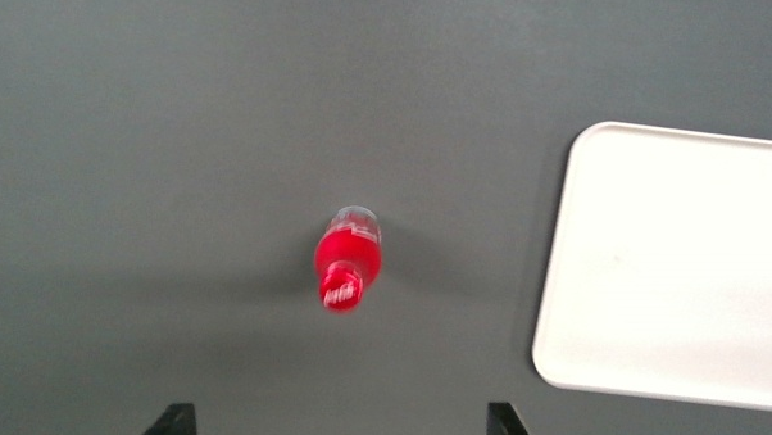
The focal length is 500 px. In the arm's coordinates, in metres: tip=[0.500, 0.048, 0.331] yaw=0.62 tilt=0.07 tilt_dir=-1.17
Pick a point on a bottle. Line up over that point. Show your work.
Bottle: pixel (349, 250)
Where the gripper would land: (355, 286)
Offset right in the picture ≈ -0.005 m
Offset up in the picture ≈ 0.014 m
Picture right, in the arm's axes = (cos(yaw), sin(yaw)) = (cos(0.62), sin(0.62)) = (0.814, 0.581)
Picture up, in the arm's axes = (-sin(yaw), cos(yaw)) = (-0.581, 0.814)
Move = offset right × picture right + offset up × picture up = -0.005 × (0.814, 0.581) + 0.014 × (-0.581, 0.814) = (-0.012, 0.008) m
New position = tip + move = (0.500, 0.048) + (-0.012, 0.008) = (0.488, 0.056) m
Length of the move = √((-0.012)² + 0.008²) = 0.014 m
Lined up to begin with (within 0.02 m)? 0.014 < 0.02, so yes
